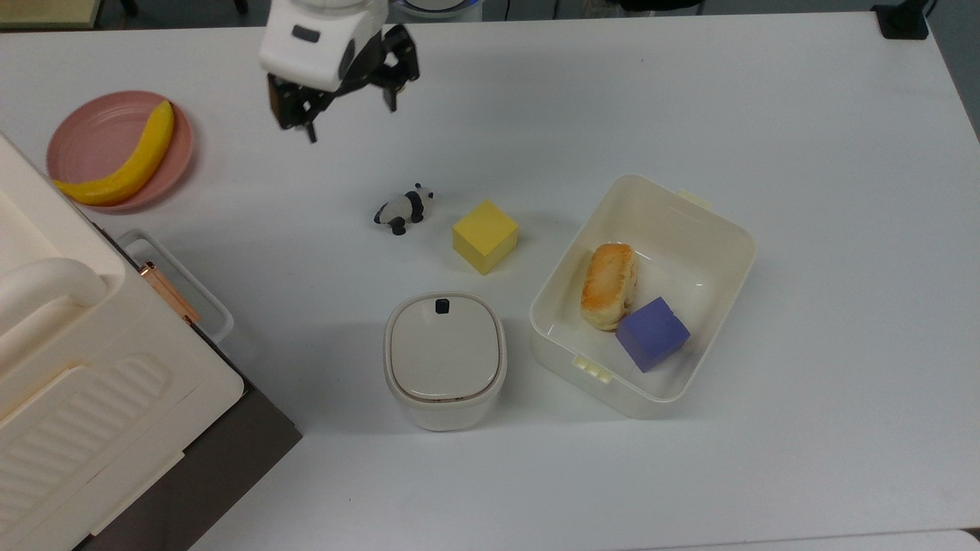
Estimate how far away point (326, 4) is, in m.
0.513
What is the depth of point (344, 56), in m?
0.532
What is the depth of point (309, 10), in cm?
52.2
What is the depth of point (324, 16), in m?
0.525
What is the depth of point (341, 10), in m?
0.522
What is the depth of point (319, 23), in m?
0.526
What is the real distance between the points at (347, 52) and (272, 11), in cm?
6.4
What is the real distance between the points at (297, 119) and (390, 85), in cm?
10.0
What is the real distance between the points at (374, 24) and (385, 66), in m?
0.143
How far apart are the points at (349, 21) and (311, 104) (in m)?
0.153
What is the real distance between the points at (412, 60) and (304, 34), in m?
0.167
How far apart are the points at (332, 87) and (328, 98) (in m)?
0.126
